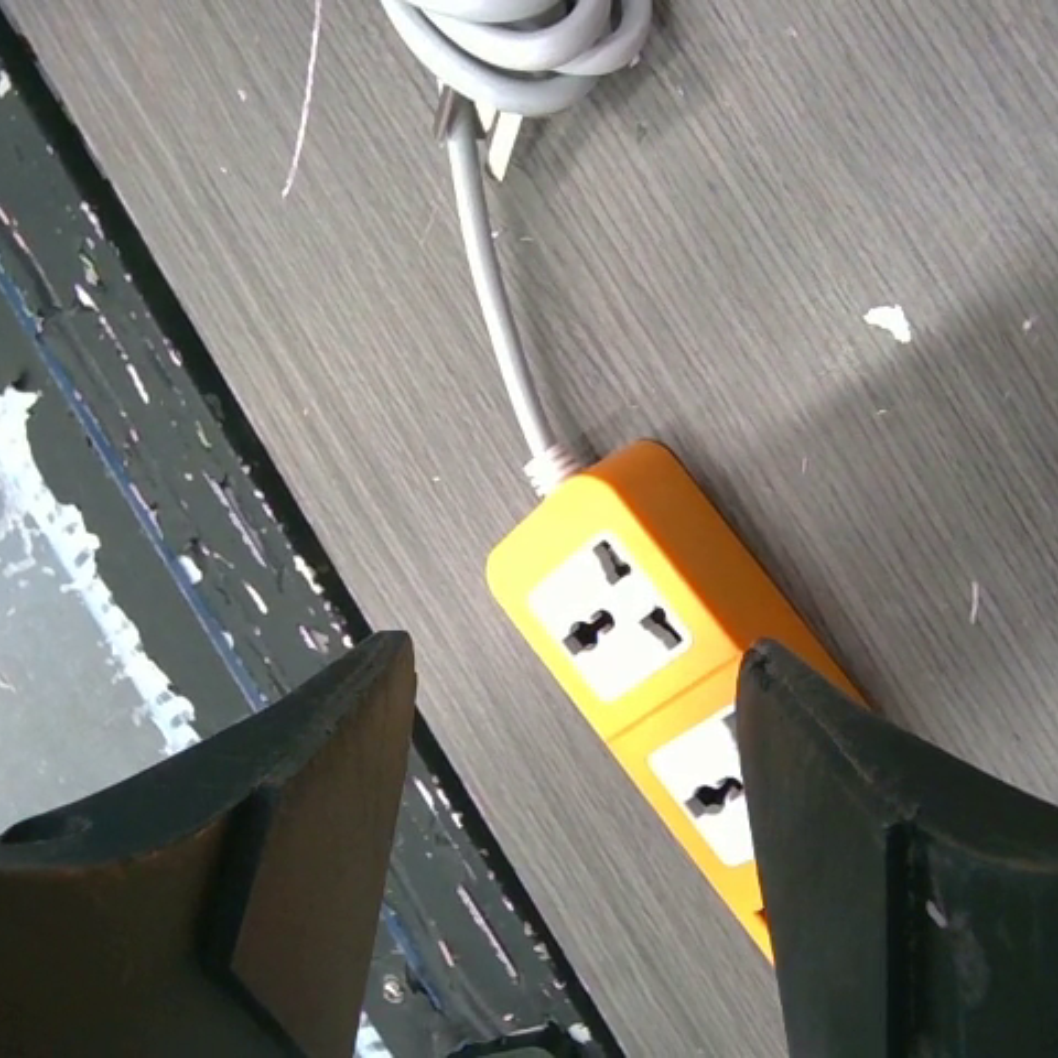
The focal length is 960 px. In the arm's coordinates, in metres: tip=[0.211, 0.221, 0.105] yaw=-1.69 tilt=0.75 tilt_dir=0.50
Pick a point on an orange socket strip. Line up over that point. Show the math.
Orange socket strip: pixel (660, 638)
Spot straight below the gripper: (766, 514)
Gap right in the image ≈ -0.015 m
Gap up in the image ≈ -0.025 m
Image right, in the arm's axes = (cos(yaw), sin(yaw)) = (cos(-1.69), sin(-1.69)) = (-0.119, -0.993)
Image up, in the arm's axes = (-sin(yaw), cos(yaw)) = (0.993, -0.119)
Move = gap right × image right + gap up × image up = -0.015 × (-0.119, -0.993) + (-0.025) × (0.993, -0.119) = (-0.023, 0.018) m
Goal = tip + move = (0.211, 0.221) + (-0.023, 0.018) = (0.188, 0.239) m
Distance to move = √((-0.023)² + 0.018²) = 0.029 m
Lined up already (within 0.02 m)? 0.029 ≥ 0.02, so no
